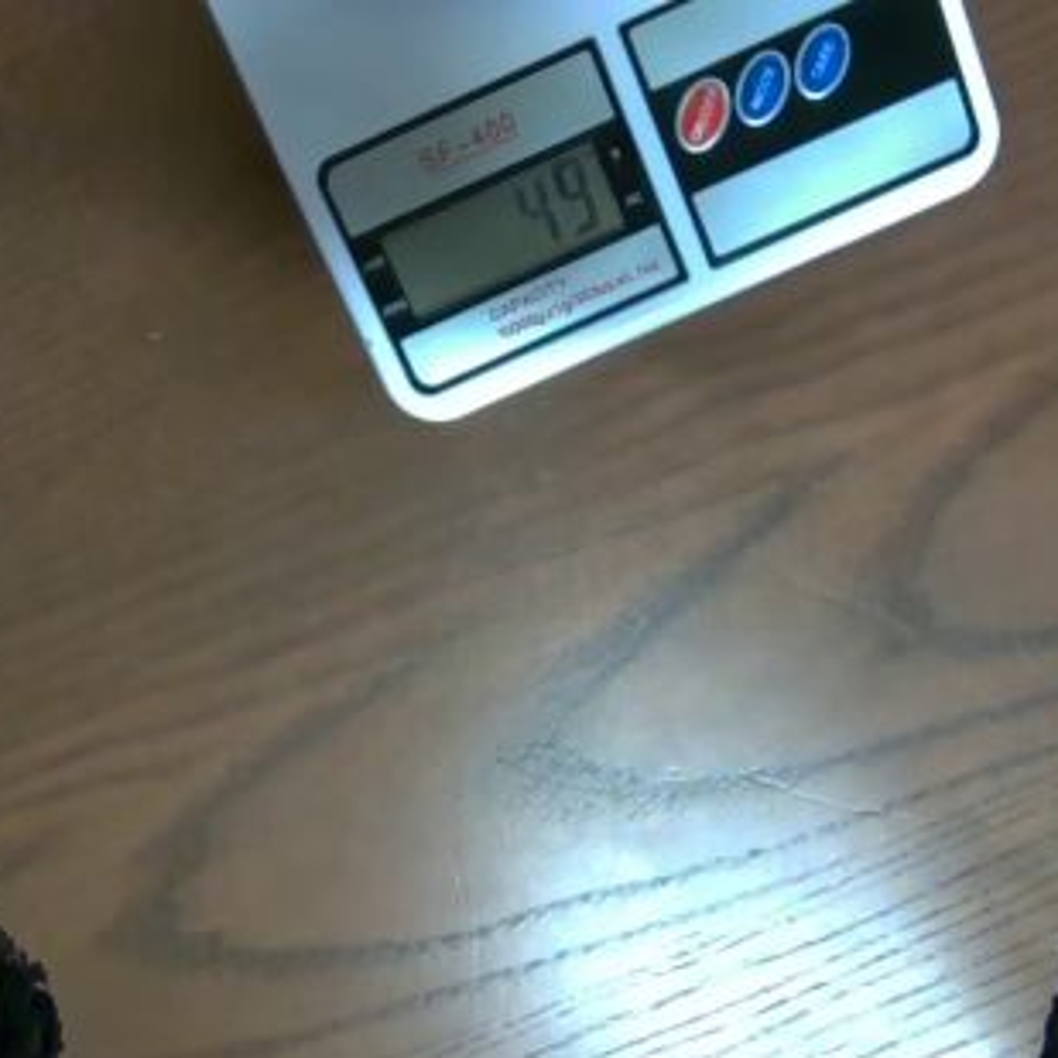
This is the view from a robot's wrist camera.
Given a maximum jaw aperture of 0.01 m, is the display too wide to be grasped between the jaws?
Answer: Yes
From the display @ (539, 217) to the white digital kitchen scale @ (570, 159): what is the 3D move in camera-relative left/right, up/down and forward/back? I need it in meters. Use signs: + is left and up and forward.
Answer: [-0.007, 0.012, -0.002]
